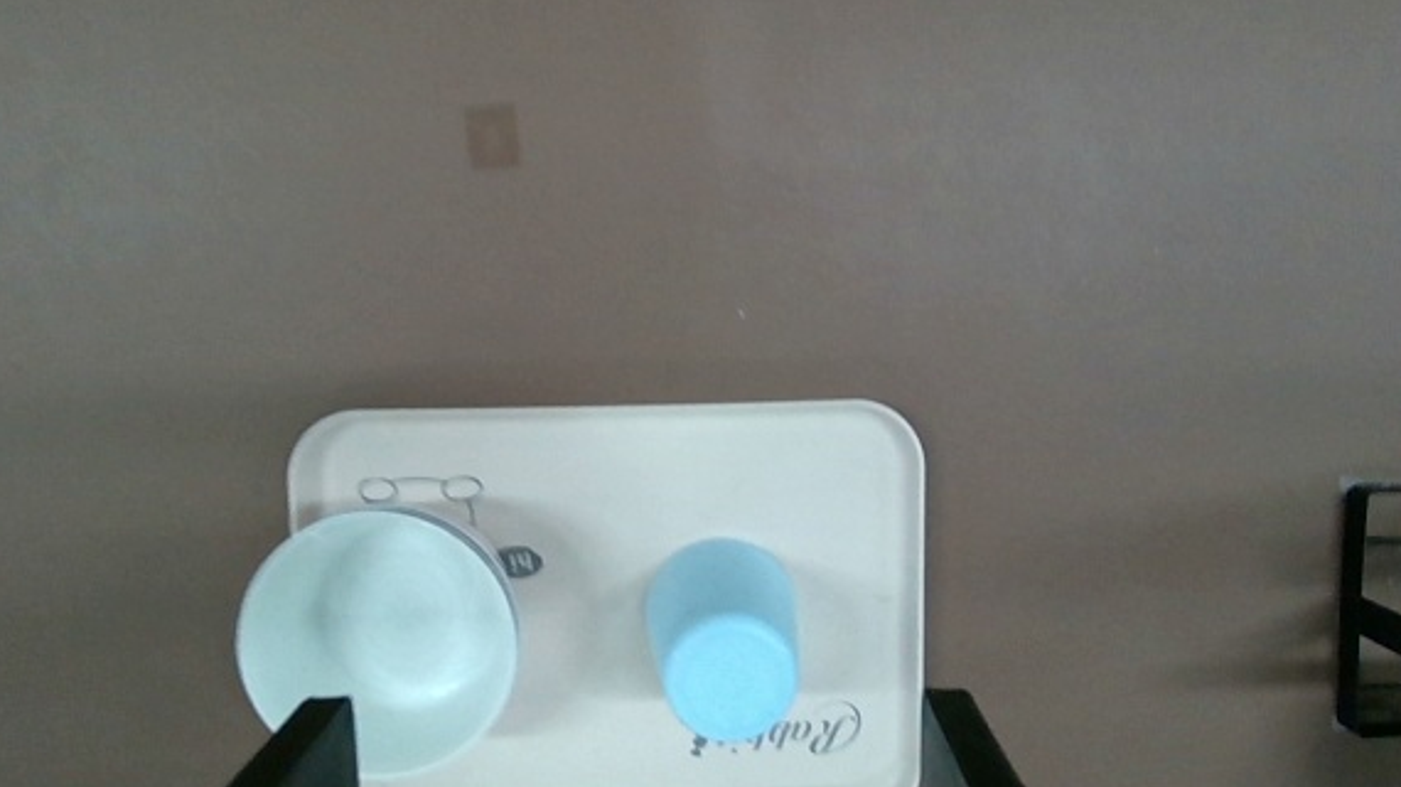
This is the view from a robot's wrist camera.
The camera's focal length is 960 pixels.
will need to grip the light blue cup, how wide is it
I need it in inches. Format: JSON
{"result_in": 2.4}
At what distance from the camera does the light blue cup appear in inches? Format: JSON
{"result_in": 16.0}
